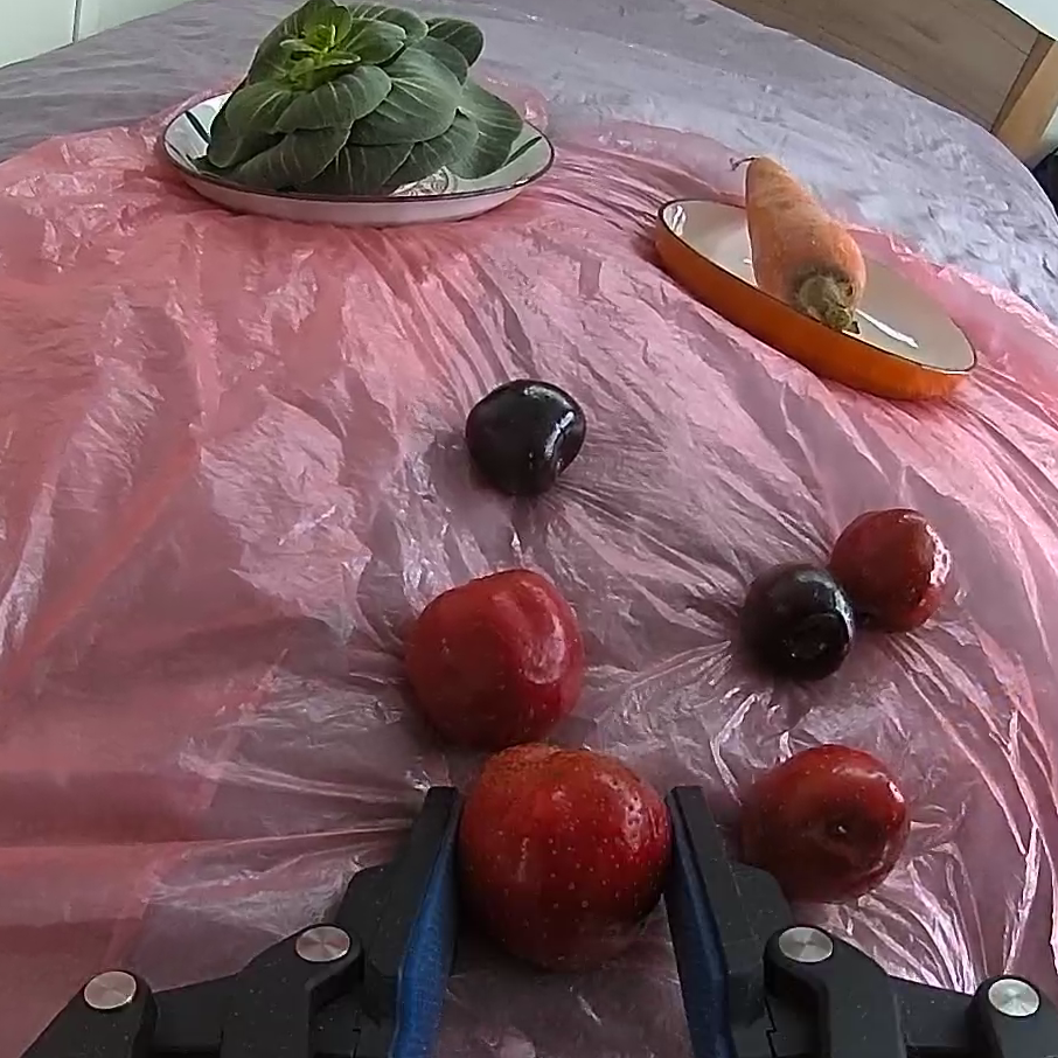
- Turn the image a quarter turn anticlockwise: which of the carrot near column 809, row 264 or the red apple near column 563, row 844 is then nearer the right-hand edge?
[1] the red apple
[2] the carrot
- 1
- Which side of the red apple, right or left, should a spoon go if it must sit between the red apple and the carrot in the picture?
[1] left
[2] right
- 2
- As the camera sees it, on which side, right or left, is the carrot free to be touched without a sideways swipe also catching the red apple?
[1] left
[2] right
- 2
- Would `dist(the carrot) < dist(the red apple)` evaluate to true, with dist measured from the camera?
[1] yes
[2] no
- 2
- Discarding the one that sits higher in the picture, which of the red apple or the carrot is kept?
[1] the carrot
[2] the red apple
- 2
